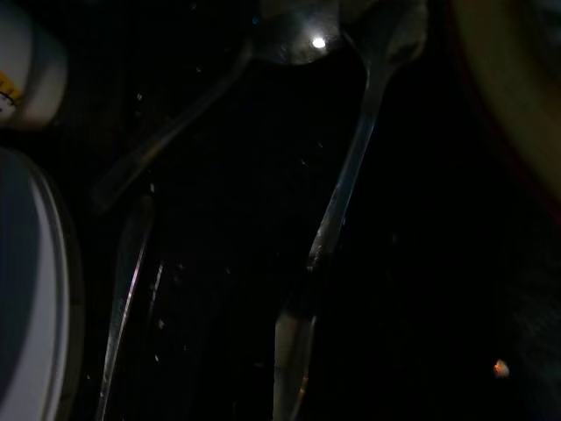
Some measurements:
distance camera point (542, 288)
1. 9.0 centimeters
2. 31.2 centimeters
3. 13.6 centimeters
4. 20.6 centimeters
1
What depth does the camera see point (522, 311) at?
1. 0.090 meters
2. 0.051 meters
1
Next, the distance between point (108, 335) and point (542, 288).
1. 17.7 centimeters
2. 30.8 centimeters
1
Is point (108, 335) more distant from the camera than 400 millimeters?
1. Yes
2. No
2
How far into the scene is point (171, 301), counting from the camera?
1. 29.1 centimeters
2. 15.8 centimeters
2
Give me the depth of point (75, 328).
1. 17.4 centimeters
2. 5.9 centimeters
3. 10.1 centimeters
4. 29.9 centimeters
1
